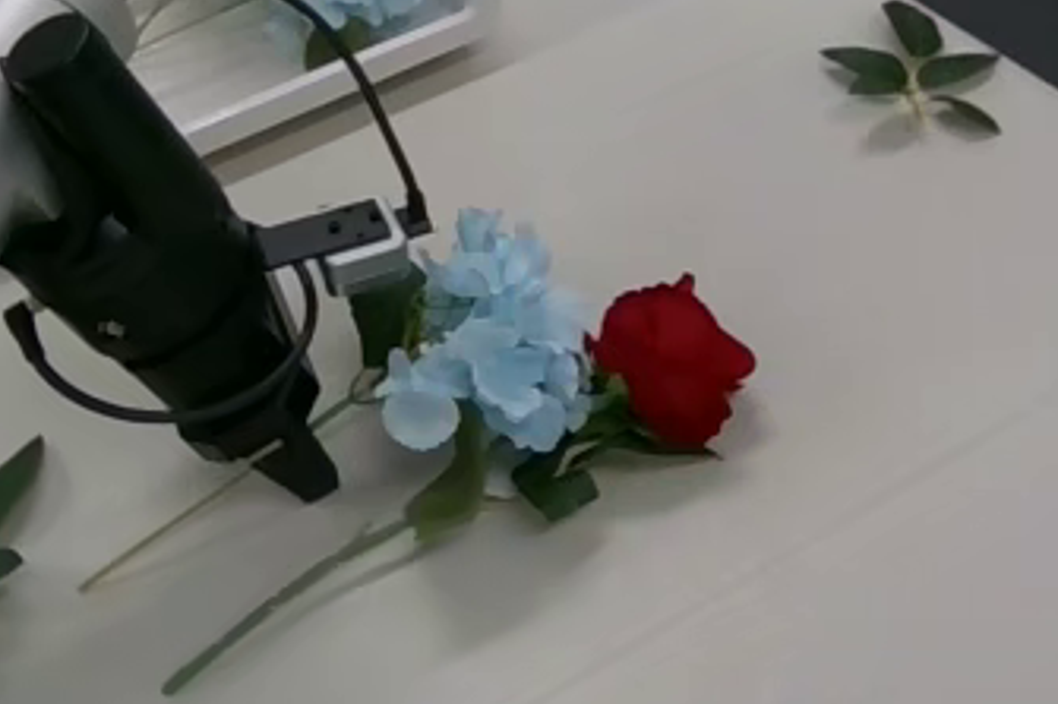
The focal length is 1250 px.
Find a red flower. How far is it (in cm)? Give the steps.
Pixel: (677, 367)
Edges: (623, 295), (725, 424)
Span in the image = √((725 − 623)² + (424 − 295)²) = 164 px
Physical span ≈ 7.9 cm
Depth = focal length × physical span / span in the image = 1250 × 7.9 / 164 = 60.2 cm
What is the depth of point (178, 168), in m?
0.489
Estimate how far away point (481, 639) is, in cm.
54.9
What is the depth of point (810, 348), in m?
0.638
